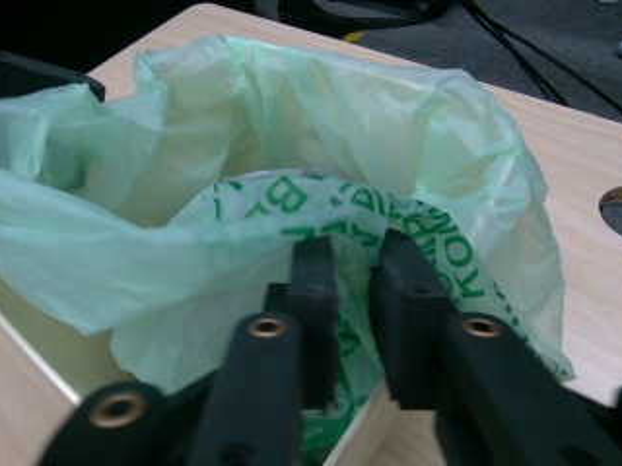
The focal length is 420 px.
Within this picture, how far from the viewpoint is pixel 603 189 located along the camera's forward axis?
297mm

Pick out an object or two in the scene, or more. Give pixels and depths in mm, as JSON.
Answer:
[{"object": "bag", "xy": [321, 208], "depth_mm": 97}]

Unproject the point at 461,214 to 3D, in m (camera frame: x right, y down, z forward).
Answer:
(0.039, -0.005, 0.110)

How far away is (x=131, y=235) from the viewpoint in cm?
9.1

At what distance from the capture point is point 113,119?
0.493 feet

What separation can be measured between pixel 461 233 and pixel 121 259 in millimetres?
78

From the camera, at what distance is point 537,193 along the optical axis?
141mm

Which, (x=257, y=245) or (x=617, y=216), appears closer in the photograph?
(x=257, y=245)

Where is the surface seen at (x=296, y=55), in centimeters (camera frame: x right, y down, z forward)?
(-0.7, -8.0, 19.0)

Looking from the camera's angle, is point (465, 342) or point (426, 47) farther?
point (426, 47)

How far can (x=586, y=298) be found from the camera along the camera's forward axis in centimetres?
25.4

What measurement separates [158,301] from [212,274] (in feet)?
0.047

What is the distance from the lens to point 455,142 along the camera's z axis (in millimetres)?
154

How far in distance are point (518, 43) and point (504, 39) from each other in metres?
0.046

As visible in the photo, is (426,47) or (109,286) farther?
(426,47)

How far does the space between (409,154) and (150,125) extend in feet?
0.338

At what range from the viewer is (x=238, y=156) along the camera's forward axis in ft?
0.733

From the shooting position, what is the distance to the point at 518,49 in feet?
4.557
